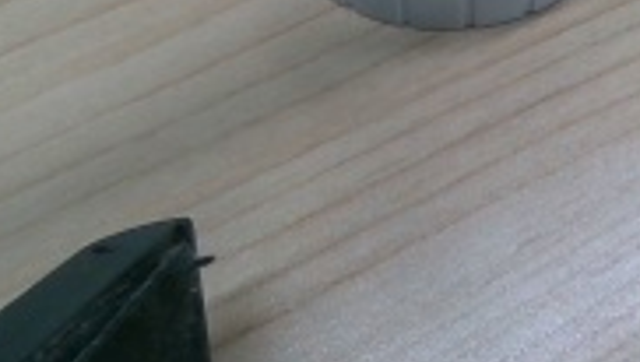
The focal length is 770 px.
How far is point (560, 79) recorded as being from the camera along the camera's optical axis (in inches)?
4.51

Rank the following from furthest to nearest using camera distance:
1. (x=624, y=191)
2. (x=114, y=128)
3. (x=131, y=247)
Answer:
(x=114, y=128) > (x=624, y=191) > (x=131, y=247)

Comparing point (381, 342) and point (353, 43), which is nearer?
point (381, 342)

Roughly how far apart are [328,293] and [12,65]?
67mm

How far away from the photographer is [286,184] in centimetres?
11.4

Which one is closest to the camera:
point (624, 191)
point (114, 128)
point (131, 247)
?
point (131, 247)

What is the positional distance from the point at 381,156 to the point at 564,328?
0.037 metres

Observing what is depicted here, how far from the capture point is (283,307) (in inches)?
4.13

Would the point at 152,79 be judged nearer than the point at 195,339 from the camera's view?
No

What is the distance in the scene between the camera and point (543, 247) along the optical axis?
10.2cm

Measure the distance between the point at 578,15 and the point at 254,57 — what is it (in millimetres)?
53

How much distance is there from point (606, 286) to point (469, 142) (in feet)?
0.097

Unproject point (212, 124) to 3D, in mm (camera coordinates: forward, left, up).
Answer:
(122, 15, 8)

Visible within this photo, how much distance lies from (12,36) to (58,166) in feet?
0.093

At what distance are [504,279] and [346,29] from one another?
50 millimetres

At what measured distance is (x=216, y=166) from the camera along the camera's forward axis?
11.8cm

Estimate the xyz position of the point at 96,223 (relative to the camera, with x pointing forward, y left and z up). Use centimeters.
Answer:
(11.7, 3.1, -0.6)

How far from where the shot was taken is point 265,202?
0.113m

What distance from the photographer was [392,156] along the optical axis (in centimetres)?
11.3

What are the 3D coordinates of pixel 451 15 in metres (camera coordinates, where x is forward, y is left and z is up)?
(0.120, -0.021, 0.026)

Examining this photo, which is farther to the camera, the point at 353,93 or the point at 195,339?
the point at 353,93

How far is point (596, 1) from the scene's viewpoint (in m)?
0.121

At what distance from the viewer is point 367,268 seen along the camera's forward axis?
105 millimetres
